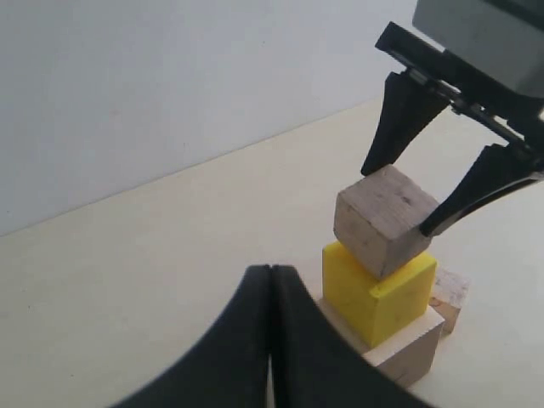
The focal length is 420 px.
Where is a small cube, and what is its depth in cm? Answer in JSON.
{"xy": [448, 293], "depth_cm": 40.9}
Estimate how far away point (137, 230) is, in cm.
58.1
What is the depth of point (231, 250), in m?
0.537
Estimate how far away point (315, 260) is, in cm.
51.1
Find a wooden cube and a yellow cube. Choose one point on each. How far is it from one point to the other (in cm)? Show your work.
Wooden cube: at (380, 212), depth ≈ 28.5 cm
Yellow cube: at (375, 306), depth ≈ 29.7 cm
Gap in the image plane ≈ 6.7 cm
Depth gap = 29.7 - 28.5 = 1.2 cm
Straight-line distance = √(gap in the image plane² + depth gap²) = √(6.7² + 1.2²) = 6.8 cm
